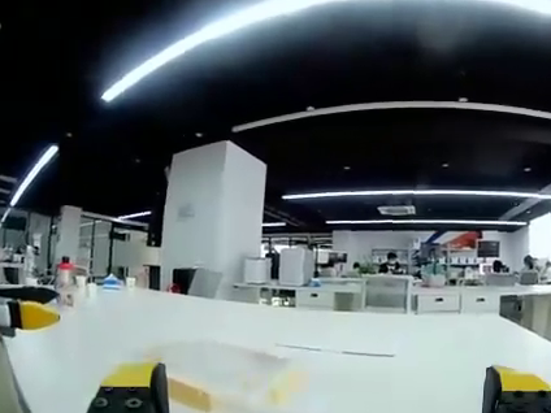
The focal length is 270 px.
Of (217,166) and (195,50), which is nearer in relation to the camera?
(195,50)

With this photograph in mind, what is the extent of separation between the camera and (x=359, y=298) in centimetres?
226.1

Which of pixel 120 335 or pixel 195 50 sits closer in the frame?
pixel 120 335

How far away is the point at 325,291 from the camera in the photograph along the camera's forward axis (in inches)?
95.50

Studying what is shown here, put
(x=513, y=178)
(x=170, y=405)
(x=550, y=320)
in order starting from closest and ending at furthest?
1. (x=170, y=405)
2. (x=550, y=320)
3. (x=513, y=178)

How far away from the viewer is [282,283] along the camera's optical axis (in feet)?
8.86

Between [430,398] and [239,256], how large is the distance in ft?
10.66

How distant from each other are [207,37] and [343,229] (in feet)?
15.13

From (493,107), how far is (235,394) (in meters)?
3.12

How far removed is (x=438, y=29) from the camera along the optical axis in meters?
1.55

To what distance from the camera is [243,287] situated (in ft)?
9.56

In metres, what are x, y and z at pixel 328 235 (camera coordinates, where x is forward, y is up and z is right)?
(5.258, -0.565, 1.022)

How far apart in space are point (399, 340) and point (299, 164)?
12.463 feet

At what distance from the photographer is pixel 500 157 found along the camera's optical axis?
294.3cm

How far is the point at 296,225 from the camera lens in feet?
18.13

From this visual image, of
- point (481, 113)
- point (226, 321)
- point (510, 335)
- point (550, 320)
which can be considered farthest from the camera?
point (481, 113)

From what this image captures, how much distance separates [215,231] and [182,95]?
161.0 cm

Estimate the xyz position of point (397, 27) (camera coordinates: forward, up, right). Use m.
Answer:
(1.683, 1.470, 0.851)

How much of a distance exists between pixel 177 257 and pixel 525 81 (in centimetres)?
442.9

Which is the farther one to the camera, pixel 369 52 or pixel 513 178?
pixel 513 178

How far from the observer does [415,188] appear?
446.3 cm

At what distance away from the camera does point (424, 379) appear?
1.123ft

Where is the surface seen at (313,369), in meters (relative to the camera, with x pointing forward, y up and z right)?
(0.439, -0.299, 0.063)
